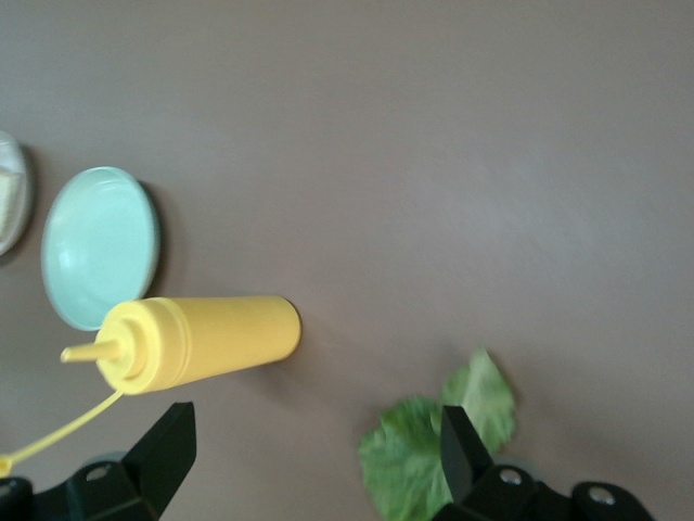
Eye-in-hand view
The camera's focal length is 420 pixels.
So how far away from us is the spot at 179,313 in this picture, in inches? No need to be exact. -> It's 11 in away.
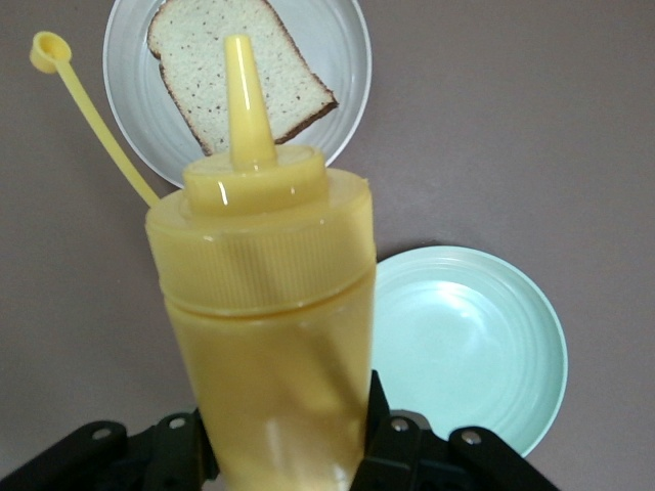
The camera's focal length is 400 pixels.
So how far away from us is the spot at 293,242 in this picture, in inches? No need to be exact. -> It's 3 in away.
